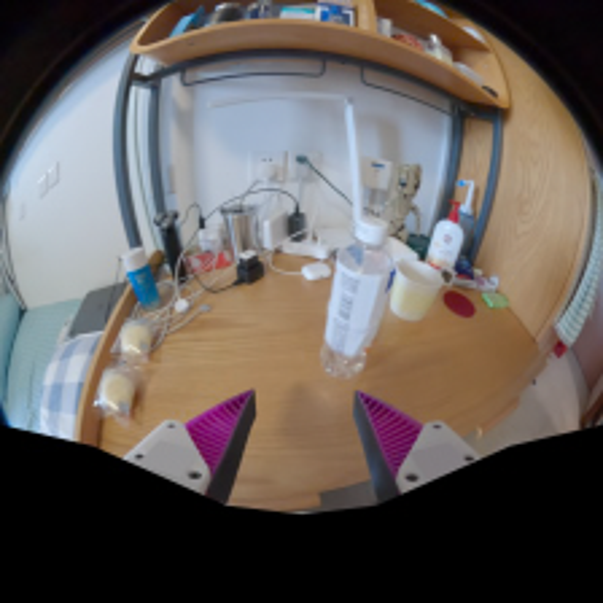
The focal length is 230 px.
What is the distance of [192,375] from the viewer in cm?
29.6

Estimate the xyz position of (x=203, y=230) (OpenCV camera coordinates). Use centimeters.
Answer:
(-25.2, -17.7, 53.9)

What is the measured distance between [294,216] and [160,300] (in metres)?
0.341

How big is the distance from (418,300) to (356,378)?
16.6 cm

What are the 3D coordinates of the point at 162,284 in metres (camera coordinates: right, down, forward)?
(-0.308, -0.035, 0.451)

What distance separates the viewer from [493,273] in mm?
484

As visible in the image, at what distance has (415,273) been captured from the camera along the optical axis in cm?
40.8

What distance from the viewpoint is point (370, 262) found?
186mm

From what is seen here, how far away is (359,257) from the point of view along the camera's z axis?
0.189 meters

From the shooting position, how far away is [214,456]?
2.90 inches

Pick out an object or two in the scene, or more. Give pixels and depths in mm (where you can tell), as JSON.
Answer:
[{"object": "clear plastic water bottle", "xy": [356, 297]}, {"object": "blue-capped container", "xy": [144, 275], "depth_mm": 340}, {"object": "wooden desk", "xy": [270, 351], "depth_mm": 338}, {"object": "cream cup", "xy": [415, 286], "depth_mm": 343}, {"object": "white bottle", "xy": [445, 243], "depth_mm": 467}]

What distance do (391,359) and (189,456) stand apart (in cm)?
31.9

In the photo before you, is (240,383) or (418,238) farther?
(418,238)

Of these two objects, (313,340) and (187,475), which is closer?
(187,475)

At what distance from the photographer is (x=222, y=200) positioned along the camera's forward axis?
0.543 meters

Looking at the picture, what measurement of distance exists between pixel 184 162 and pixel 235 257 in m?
0.290

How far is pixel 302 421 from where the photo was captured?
256mm
